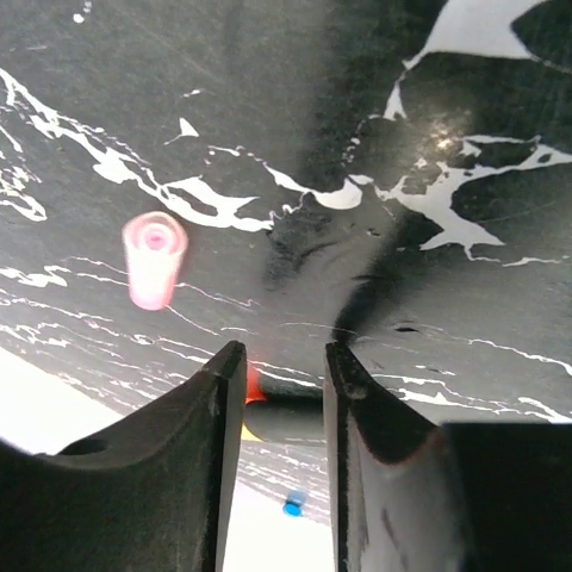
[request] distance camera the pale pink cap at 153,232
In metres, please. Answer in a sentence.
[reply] The distance between the lens and the pale pink cap at 153,232 is 0.127 m.
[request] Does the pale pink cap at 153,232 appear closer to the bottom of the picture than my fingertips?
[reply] No.
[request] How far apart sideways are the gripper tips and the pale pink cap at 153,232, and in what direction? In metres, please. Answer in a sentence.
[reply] To line the gripper up with the pale pink cap at 153,232, it needs to move 0.031 m to the left.
